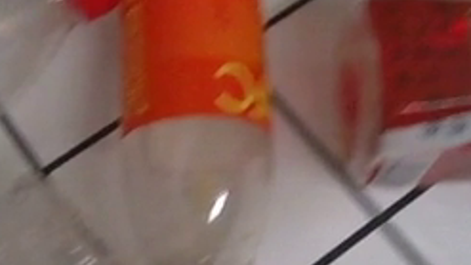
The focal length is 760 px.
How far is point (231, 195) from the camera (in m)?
0.266
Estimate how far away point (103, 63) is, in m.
0.338
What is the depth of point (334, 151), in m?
0.318
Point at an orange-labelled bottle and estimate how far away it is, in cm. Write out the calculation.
Pixel: (197, 142)
Opposite edges: (122, 136), (269, 136)
Apparent size = 269 - 122 = 147 px
Actual size ~ 5.3 cm
Depth = focal length * actual size / apparent size = 760 * 5.3 / 147 = 27.4 cm
